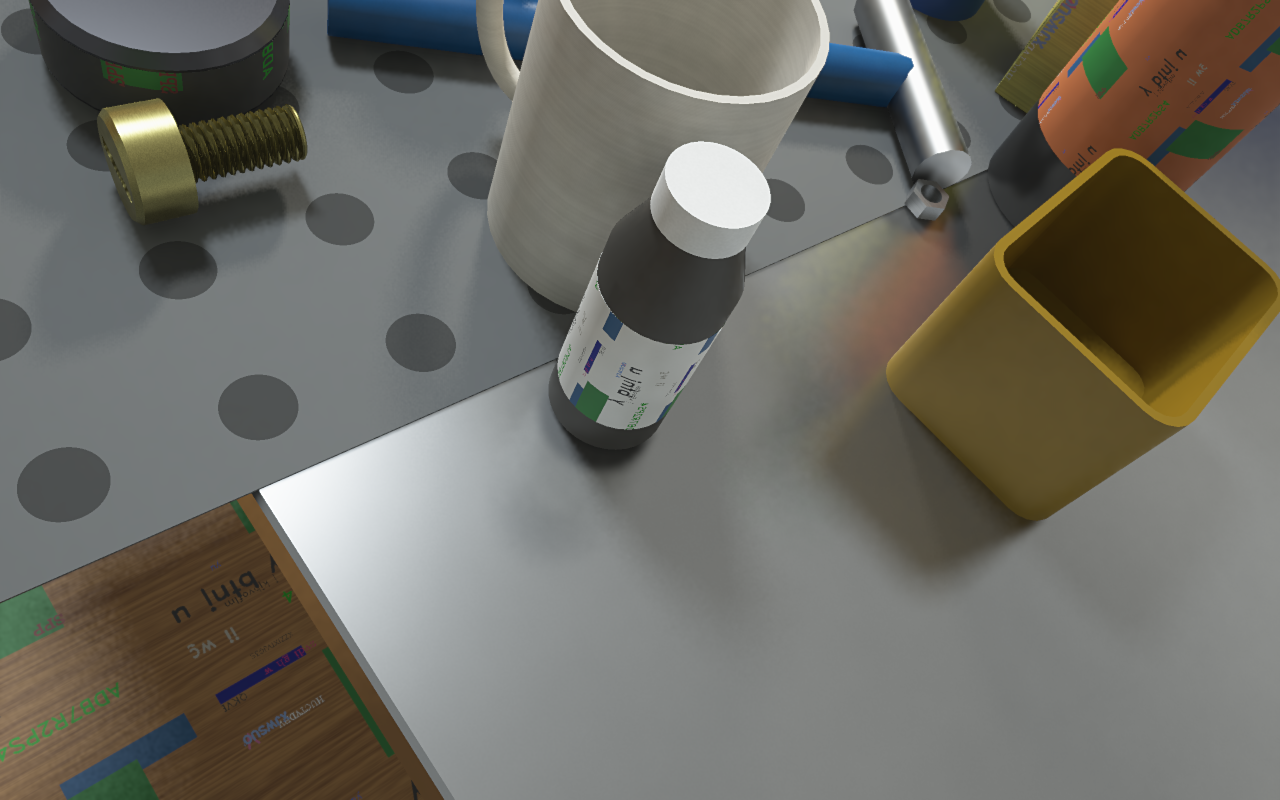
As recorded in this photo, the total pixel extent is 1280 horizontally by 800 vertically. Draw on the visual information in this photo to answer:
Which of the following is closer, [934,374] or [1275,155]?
[934,374]

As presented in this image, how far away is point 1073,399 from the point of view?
0.351 meters

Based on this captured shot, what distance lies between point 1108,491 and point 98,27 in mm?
408

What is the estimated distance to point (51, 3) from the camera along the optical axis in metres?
0.339

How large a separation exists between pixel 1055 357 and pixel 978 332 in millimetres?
28

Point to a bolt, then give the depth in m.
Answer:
(178,158), 0.326 m

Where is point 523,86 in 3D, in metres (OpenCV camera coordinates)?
(-0.038, -0.102, 0.336)

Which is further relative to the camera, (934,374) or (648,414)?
(934,374)

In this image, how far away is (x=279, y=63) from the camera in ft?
1.250

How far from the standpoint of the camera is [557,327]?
1.236 feet

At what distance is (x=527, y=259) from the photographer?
37.3 centimetres

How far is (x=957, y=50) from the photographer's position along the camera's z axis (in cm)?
54.1

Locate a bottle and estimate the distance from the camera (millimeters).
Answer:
(658, 297), 288 millimeters

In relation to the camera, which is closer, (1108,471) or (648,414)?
(648,414)

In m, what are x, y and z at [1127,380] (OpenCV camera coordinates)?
(0.212, -0.008, 0.448)

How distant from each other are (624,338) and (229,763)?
691 mm

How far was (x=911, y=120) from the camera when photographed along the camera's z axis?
0.468m

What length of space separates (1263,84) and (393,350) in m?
0.339

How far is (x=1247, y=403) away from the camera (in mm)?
469
